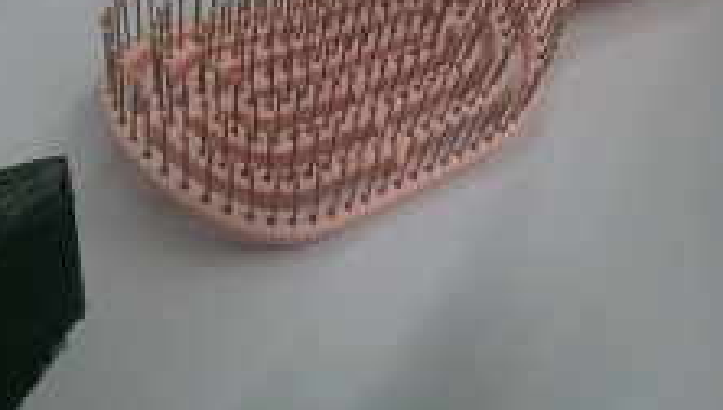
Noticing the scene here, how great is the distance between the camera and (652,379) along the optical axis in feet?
0.53

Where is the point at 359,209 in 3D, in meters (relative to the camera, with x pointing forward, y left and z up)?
(0.166, 0.000, -0.001)

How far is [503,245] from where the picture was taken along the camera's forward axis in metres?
0.17

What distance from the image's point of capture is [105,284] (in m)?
0.15

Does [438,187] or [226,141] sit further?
[438,187]

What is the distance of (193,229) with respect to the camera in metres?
0.16

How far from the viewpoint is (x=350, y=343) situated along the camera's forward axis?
15.3cm

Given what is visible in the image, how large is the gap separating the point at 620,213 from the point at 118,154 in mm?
128

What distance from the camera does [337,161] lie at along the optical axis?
0.17 metres

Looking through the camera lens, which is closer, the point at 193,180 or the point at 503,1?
the point at 193,180

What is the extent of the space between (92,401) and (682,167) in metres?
0.16

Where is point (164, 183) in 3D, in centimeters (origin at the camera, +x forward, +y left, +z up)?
(14.7, 4.1, 0.5)

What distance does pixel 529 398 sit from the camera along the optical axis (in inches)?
6.06

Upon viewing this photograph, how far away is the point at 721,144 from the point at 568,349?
0.295 ft

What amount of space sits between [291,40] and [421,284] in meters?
0.07

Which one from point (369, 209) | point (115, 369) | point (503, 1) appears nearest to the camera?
point (115, 369)

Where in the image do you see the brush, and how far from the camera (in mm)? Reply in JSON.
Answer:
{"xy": [333, 82], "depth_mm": 177}

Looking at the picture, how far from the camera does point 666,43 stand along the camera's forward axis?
22.8 cm
